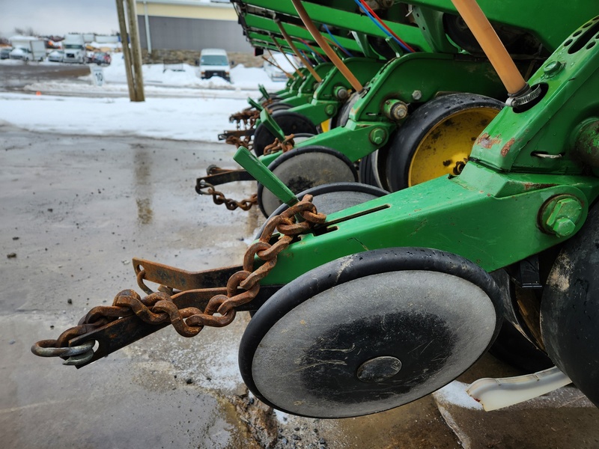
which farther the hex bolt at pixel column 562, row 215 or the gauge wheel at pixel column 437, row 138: the gauge wheel
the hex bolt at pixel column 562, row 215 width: 2.1 inches
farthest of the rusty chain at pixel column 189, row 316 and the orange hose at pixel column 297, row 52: the orange hose
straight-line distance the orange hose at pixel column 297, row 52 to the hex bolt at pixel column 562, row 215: 63.1 inches
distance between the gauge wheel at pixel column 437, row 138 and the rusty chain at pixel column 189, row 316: 37.2 inches
